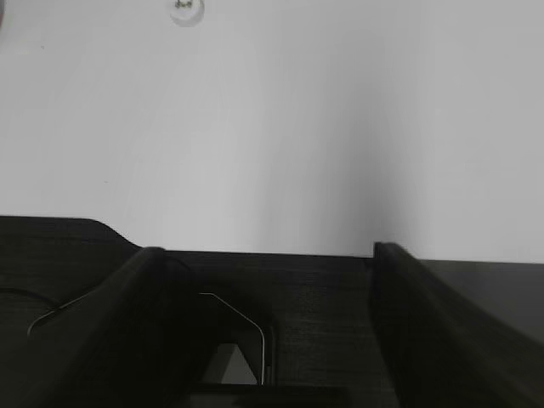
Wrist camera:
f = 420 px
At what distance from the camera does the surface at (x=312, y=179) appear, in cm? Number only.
32.6

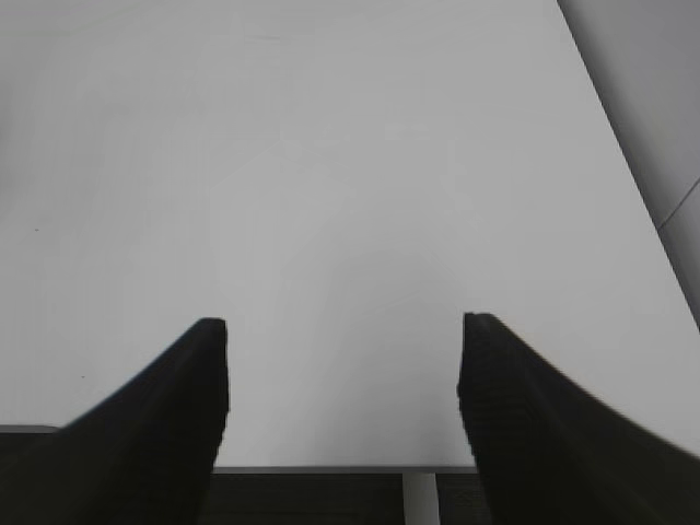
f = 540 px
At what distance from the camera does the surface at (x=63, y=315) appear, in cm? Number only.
32.6

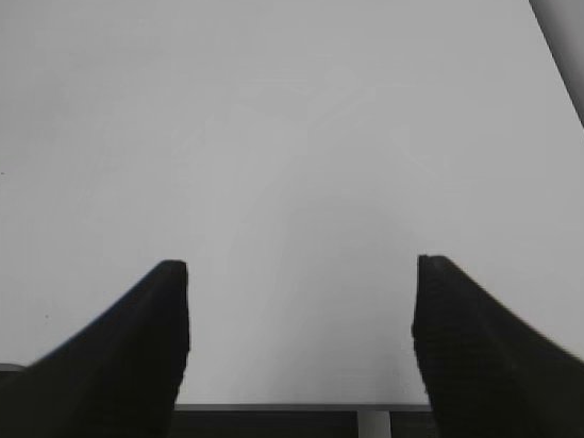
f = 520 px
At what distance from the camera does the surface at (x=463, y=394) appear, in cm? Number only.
9.3

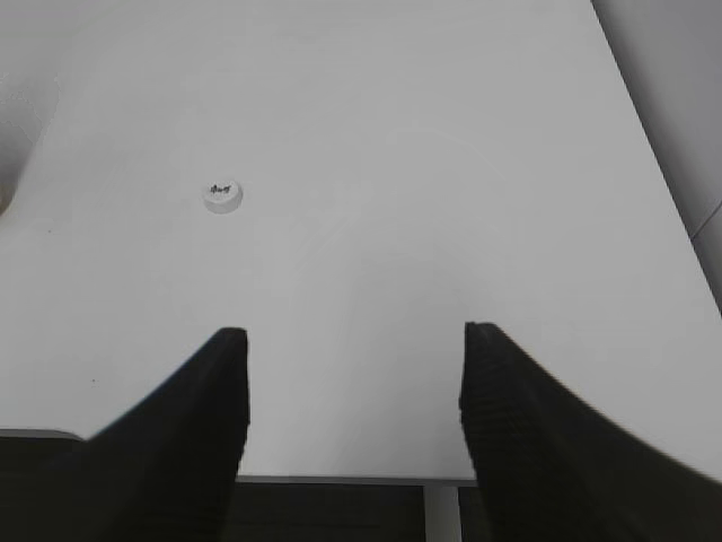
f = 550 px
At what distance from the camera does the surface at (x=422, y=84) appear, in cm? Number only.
47.3

